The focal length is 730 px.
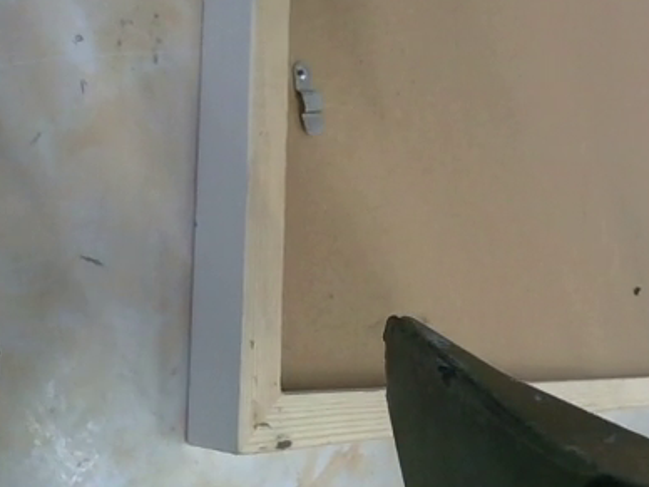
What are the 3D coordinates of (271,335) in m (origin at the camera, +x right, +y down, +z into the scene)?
(-0.015, 0.025, 0.195)

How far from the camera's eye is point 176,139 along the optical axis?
0.651 ft

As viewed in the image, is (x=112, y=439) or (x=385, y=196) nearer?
(x=112, y=439)

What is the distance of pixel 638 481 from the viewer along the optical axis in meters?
0.076

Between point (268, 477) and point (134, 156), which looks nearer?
point (134, 156)

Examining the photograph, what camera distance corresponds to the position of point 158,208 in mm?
192

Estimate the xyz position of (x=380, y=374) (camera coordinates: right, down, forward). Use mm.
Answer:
(17, 43, 245)

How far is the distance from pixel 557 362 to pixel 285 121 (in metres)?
0.201

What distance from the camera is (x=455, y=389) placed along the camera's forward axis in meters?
0.115

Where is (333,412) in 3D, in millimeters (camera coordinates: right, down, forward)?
(2, 49, 213)

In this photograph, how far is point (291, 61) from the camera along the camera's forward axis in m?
0.222

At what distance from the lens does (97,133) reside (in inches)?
7.03

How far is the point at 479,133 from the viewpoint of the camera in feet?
1.015

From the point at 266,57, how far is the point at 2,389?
11.2 centimetres

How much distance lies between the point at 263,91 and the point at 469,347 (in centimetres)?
14.1

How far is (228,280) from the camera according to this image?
194mm

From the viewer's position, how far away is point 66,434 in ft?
0.546

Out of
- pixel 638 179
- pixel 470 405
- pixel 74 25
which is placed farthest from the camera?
pixel 638 179

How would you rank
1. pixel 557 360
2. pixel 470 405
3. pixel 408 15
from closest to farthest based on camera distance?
pixel 470 405, pixel 408 15, pixel 557 360

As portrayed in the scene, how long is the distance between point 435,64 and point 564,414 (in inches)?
8.11

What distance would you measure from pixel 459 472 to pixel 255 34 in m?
0.130

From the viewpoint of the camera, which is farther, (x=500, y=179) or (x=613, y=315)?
(x=613, y=315)
